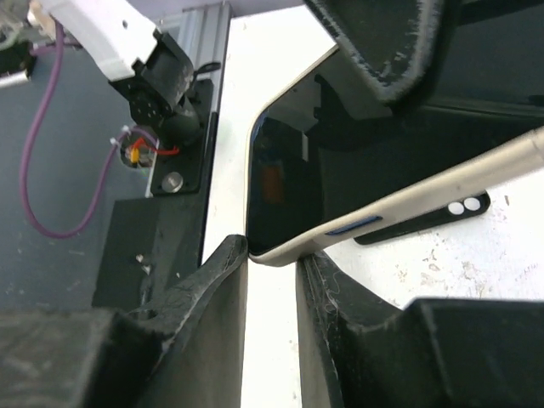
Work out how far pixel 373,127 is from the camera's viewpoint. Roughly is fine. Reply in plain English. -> Looking through the camera, pixel 373,127 is about 11 centimetres away.
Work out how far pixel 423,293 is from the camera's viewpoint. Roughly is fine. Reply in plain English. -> Looking through the camera, pixel 423,293 is about 37 centimetres away.
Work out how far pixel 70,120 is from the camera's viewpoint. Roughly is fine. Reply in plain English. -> Looking through the camera, pixel 70,120 is about 62 centimetres away.
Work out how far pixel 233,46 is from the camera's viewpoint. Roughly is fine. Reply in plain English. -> Looking through the camera, pixel 233,46 is about 61 centimetres away.
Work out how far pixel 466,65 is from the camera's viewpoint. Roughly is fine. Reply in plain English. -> Looking through the camera, pixel 466,65 is about 9 centimetres away.
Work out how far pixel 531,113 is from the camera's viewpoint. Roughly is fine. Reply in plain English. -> Looking through the camera, pixel 531,113 is about 8 centimetres away.
